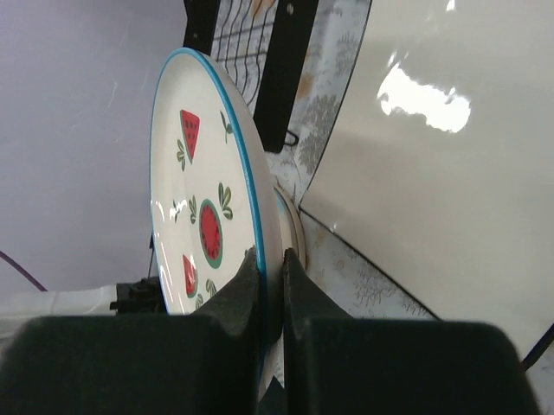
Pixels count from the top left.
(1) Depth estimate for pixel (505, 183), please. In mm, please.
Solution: 192
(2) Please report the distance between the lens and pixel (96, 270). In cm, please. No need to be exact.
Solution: 83
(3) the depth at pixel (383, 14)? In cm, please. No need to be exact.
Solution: 26
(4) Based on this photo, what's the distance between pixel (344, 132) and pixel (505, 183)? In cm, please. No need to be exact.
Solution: 14
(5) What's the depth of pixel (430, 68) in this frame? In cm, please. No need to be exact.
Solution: 23
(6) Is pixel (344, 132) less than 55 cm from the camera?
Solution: yes
